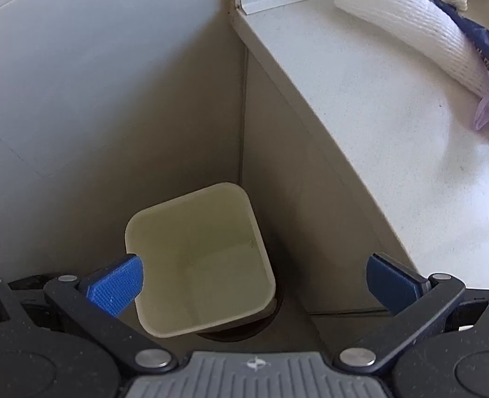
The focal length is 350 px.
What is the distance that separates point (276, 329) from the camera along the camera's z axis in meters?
0.85

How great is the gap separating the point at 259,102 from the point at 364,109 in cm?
19.1

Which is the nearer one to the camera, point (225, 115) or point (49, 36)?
point (49, 36)

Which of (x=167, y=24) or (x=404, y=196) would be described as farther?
(x=167, y=24)

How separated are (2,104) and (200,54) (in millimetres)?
251

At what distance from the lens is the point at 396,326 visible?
70 millimetres

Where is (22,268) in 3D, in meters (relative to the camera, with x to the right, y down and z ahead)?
(-0.496, 0.164, 0.642)

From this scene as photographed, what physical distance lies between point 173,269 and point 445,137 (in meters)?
0.58

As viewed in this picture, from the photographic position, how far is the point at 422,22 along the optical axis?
0.971 ft

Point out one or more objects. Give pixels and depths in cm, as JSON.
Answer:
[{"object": "cream bin", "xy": [202, 264], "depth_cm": 78.8}]

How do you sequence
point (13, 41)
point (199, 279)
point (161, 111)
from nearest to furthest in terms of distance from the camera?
point (13, 41)
point (161, 111)
point (199, 279)

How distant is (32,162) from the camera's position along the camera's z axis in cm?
40.4

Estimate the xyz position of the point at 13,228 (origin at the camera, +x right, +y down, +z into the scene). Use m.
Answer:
(-0.406, 0.059, 0.504)

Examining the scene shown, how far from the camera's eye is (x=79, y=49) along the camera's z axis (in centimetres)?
30.0

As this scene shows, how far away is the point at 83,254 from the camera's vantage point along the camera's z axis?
2.435ft

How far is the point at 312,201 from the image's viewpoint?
0.44 m

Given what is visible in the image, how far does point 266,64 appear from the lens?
339mm

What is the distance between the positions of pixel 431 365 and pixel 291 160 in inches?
15.95
